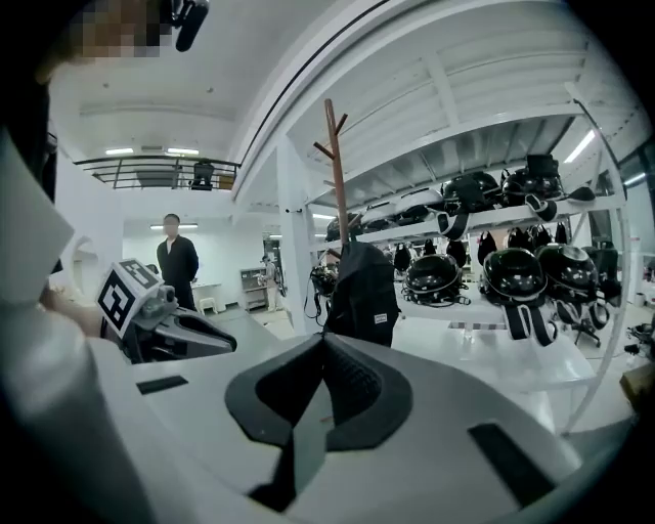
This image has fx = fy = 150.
Guess how far the surface at 375,142 is from the lens. Round it. Say it as you would aloud. Answer: One hundred eighty-eight centimetres
Please tell me the depth of the rack seen at 334,154 as seen from the camera. Round it. Say it as you would aloud. Answer: Fifty-four centimetres
